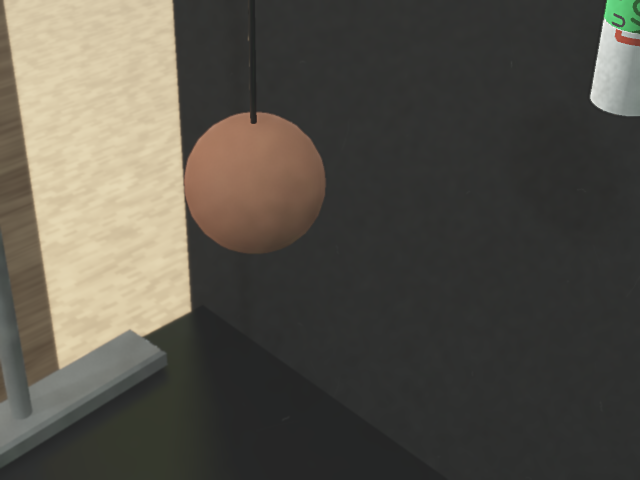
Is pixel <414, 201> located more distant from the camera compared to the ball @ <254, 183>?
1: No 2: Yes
2
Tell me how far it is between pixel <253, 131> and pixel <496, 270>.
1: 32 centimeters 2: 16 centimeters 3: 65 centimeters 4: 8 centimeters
2
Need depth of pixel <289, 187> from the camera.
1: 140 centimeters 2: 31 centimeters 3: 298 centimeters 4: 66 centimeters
2
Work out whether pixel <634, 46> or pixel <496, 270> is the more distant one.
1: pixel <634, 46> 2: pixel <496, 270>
2
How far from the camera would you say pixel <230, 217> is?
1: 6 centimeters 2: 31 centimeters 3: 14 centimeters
2
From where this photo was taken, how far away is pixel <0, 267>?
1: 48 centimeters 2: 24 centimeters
1
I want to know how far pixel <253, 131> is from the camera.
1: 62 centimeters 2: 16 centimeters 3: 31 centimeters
3
